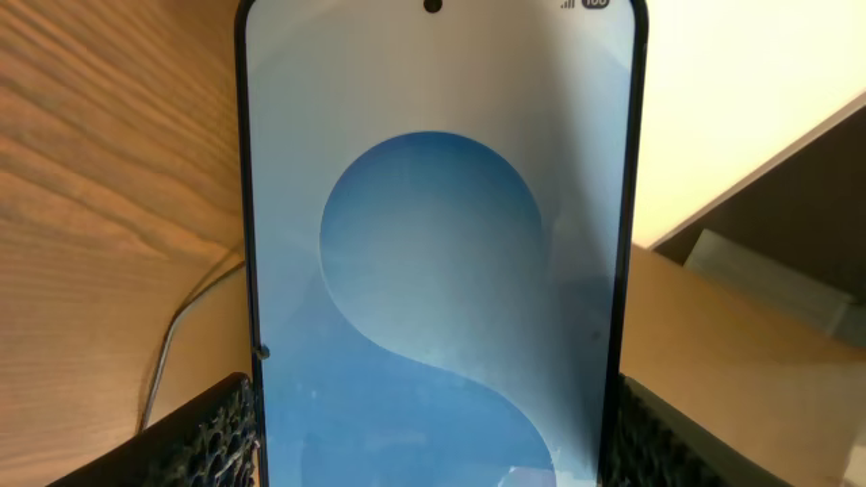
jaw alignment to the phone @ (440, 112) - Right: 0 cm and up: 6 cm
